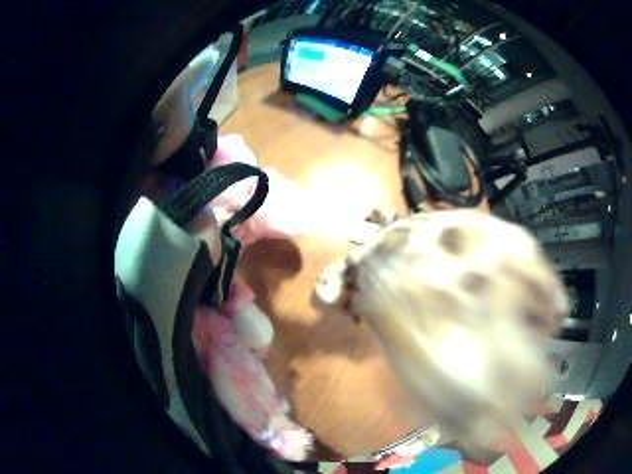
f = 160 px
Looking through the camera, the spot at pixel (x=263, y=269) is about 0.134 m away.
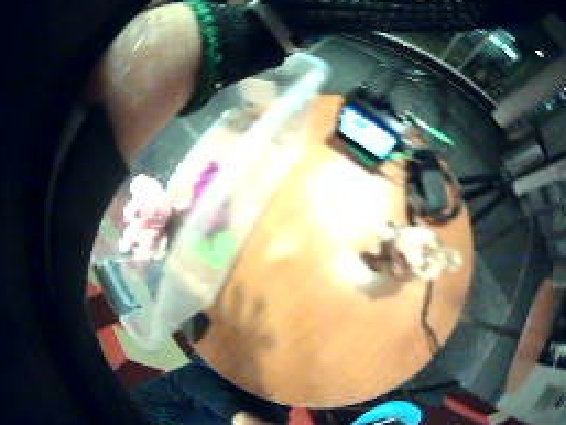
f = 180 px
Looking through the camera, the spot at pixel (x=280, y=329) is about 0.302 m away.
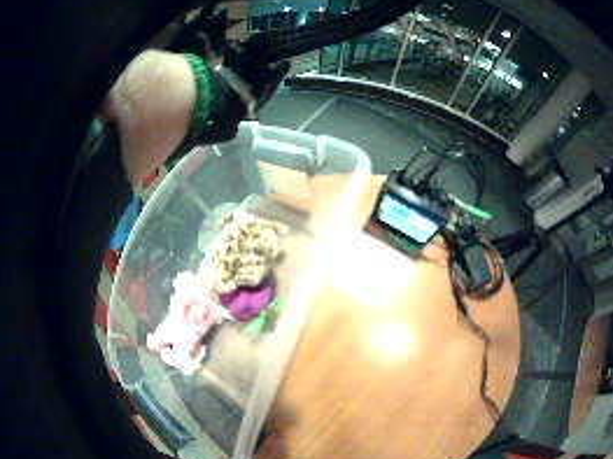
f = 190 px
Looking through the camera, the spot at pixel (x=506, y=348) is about 0.193 m away.
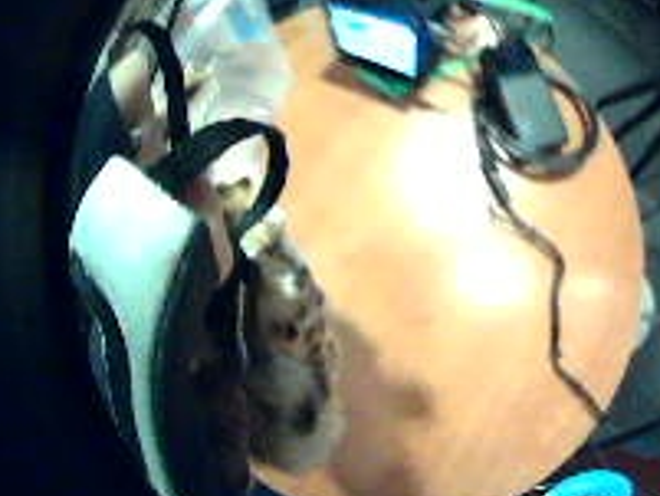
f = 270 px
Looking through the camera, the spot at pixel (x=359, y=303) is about 0.277 m away.
